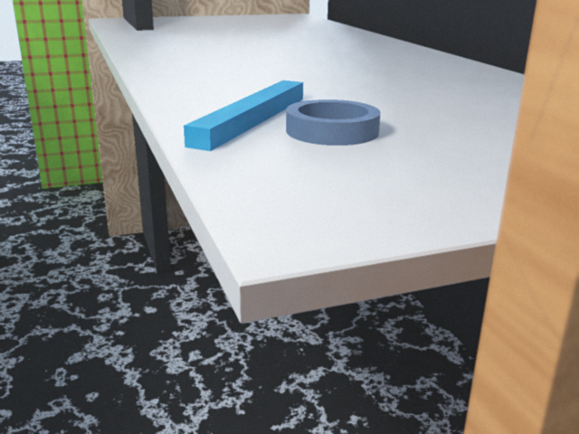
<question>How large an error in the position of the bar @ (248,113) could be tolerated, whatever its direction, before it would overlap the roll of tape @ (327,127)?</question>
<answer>3.5 cm</answer>
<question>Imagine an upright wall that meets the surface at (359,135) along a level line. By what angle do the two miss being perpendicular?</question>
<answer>90°</answer>
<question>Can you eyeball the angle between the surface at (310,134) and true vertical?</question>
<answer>0°</answer>
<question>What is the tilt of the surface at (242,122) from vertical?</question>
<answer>0°</answer>
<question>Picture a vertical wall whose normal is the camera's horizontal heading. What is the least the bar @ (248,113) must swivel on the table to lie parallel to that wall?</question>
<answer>67°</answer>
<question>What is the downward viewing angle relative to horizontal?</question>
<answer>24°</answer>
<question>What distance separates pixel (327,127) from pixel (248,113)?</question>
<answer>9.7 cm</answer>
